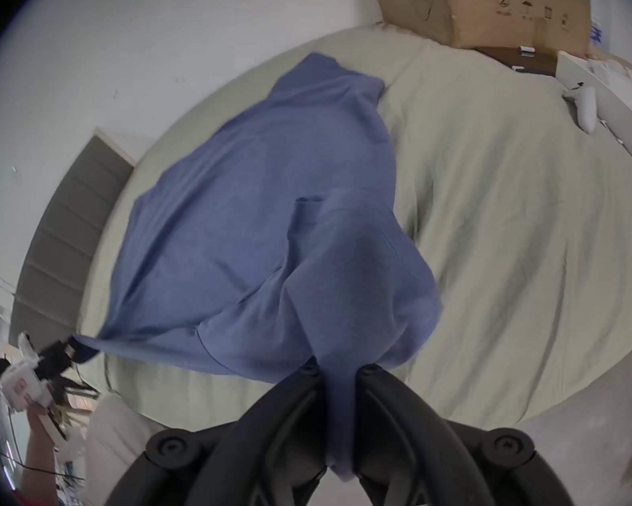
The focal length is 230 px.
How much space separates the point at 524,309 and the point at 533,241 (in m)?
0.059

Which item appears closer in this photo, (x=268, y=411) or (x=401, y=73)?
(x=268, y=411)

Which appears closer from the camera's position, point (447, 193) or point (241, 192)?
point (447, 193)

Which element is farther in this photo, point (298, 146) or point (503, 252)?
point (298, 146)

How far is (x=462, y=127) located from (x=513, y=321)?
21.7 cm

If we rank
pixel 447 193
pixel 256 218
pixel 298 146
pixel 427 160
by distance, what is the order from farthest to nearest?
1. pixel 298 146
2. pixel 256 218
3. pixel 427 160
4. pixel 447 193

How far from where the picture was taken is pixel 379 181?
211 millimetres

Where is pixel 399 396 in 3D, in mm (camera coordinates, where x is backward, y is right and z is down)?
(-62, 27, 47)

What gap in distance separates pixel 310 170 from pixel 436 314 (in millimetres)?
192

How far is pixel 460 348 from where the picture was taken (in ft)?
0.417

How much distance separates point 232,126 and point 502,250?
0.471 m

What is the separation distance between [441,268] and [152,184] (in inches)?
28.94

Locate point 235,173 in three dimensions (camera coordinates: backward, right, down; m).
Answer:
(-0.299, -0.115, -0.112)

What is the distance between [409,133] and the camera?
22.4cm

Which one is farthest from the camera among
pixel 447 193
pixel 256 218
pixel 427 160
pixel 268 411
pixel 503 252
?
pixel 256 218

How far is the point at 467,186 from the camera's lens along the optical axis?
17.1 centimetres

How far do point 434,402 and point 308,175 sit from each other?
0.791 ft

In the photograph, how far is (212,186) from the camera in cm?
31.1

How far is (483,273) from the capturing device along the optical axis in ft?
0.456

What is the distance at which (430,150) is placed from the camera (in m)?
0.203

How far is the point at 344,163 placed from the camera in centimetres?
23.0

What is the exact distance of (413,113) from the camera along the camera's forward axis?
0.236 meters

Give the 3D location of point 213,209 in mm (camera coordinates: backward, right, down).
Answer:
(-283, -138, -59)
